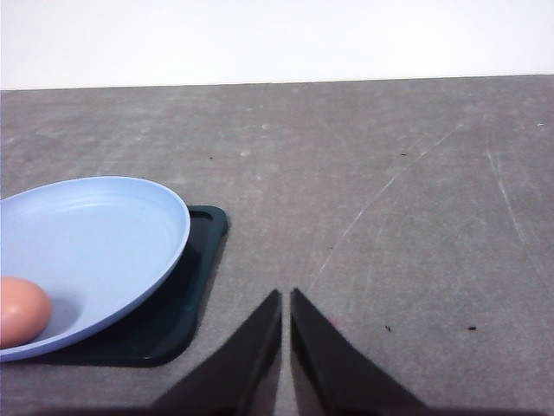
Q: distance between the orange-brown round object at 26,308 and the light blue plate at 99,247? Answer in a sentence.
The actual distance between the orange-brown round object at 26,308 and the light blue plate at 99,247 is close to 9.5 cm.
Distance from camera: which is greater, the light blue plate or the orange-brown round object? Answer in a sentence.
Looking at the light blue plate and the orange-brown round object, the one further back is the light blue plate.
